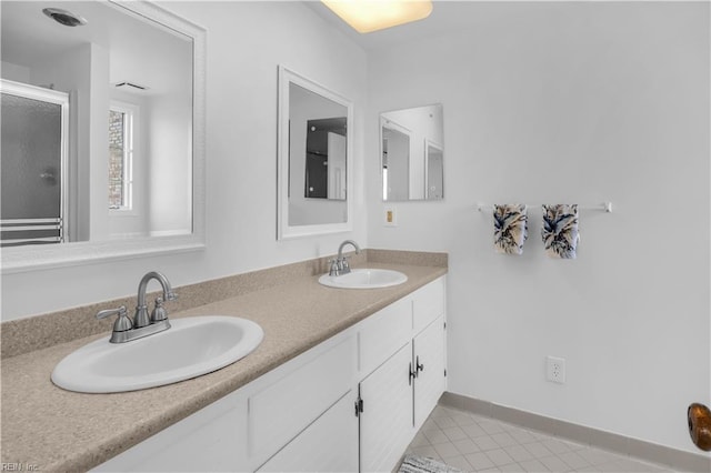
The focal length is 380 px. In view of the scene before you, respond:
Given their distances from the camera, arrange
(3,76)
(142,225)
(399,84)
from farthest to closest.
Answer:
(399,84), (142,225), (3,76)

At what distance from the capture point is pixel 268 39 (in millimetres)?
1737

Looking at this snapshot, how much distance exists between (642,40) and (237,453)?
2374 mm

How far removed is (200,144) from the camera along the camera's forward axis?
4.66 ft

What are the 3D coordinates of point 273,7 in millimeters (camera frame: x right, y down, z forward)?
(-380, -1067, 1769)

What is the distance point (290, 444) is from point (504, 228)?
153 centimetres

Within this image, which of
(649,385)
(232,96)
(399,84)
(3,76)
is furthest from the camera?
(399,84)

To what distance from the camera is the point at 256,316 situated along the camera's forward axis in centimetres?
127

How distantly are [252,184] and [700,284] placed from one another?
6.78 feet

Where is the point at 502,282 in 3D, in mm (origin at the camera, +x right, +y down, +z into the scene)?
(841, 263, 2174)

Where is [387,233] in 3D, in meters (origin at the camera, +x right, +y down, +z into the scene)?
(0.21, -0.02, 2.53)

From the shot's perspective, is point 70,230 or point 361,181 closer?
point 70,230

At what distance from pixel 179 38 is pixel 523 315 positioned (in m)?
2.09

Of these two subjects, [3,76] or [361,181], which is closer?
[3,76]

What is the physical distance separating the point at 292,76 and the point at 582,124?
1490mm

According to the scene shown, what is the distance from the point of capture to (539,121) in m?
2.05

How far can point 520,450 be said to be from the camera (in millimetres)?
1932

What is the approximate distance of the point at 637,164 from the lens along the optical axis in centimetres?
183

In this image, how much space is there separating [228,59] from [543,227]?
1.69m

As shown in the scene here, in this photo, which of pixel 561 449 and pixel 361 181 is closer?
pixel 561 449

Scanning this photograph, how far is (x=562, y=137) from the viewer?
6.53 feet

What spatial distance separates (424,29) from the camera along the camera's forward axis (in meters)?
2.25

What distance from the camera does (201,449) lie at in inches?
30.8
